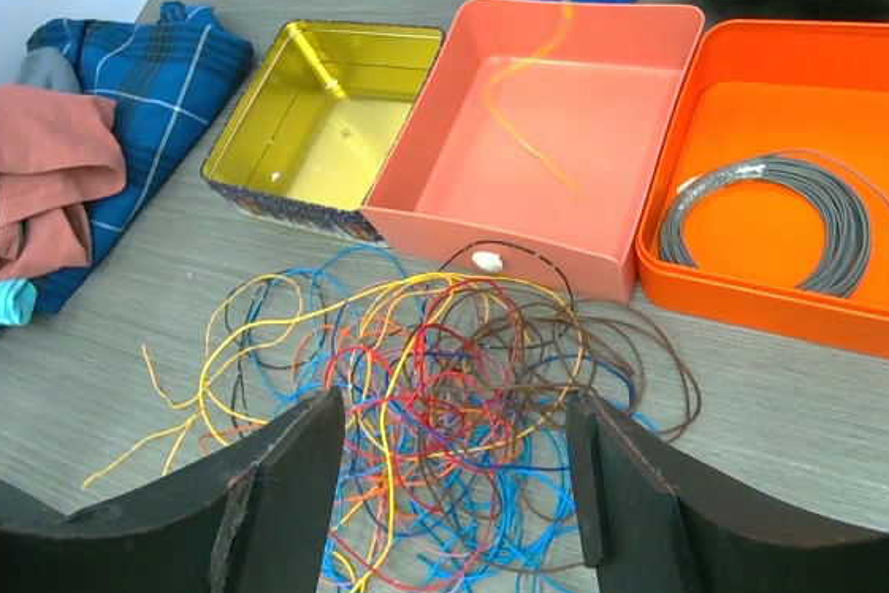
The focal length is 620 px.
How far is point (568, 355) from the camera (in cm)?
40.6
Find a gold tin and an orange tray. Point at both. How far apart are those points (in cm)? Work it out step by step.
Gold tin: at (297, 157), depth ~ 54.7 cm
Orange tray: at (873, 97), depth ~ 40.5 cm
Gap in the image plane ~ 41.8 cm
Depth gap = 54.7 - 40.5 = 14.2 cm
Total distance = sqrt(gap in the image plane**2 + depth gap**2) = sqrt(41.8**2 + 14.2**2) = 44.1 cm
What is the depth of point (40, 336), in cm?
57.0
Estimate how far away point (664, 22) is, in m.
0.424
